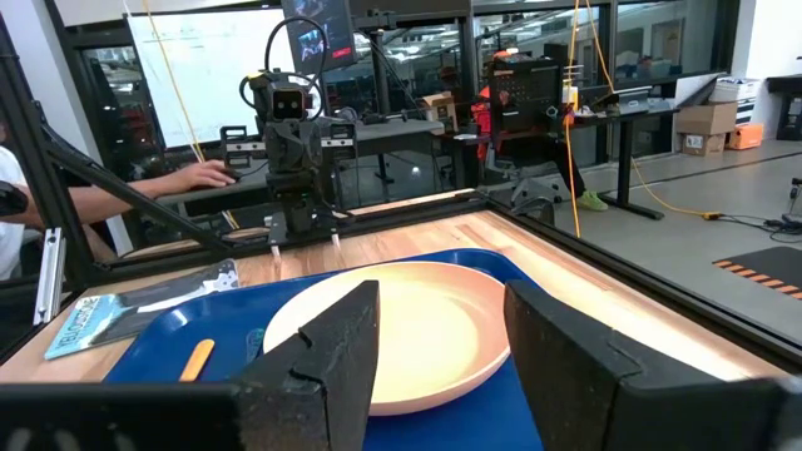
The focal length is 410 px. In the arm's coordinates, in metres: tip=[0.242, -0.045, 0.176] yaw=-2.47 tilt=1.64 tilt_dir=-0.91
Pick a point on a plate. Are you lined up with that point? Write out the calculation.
Plate: at (414, 312)
Spot straight below the gripper: below the picture
Error right in the picture ≈ -0.023 m
Error up in the picture ≈ 0.317 m
Picture right, in the arm's axes = (cos(yaw), sin(yaw)) = (cos(-2.47), sin(-2.47)) = (-0.783, -0.622)
Picture up, in the arm's axes = (-sin(yaw), cos(yaw)) = (0.622, -0.783)
Move = error right * picture right + error up * picture up = -0.023 * (-0.783, -0.622) + 0.317 * (0.622, -0.783) = (0.215, -0.234) m
Target = tip + move = (0.242, -0.045) + (0.215, -0.234) = (0.457, -0.279) m
Distance to move = sqrt(0.215^2 + (-0.234)^2) = 0.318 m
Lined up (within 0.02 m)? 0.318 >= 0.02, so no
